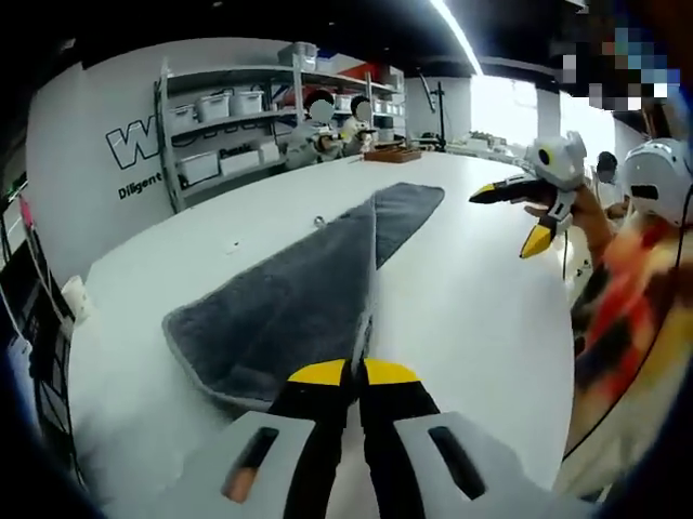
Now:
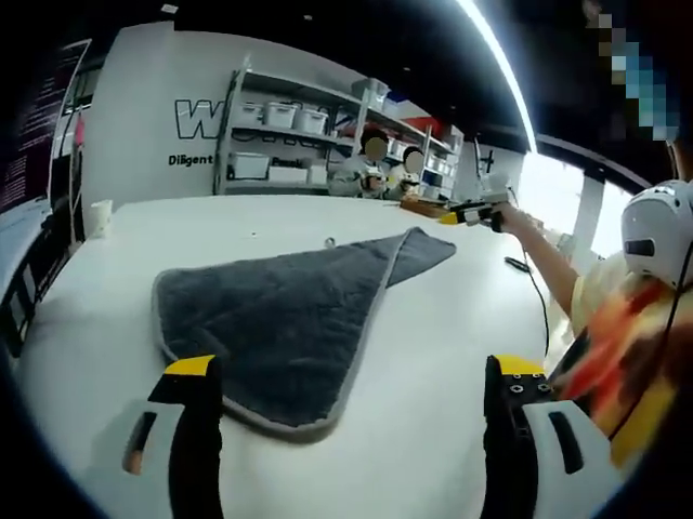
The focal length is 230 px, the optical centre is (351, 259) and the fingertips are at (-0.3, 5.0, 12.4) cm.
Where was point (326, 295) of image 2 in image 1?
[336, 284]
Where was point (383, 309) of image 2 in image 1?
[397, 276]
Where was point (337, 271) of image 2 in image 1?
[337, 253]
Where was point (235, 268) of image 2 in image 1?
[236, 286]
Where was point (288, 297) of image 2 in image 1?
[300, 301]
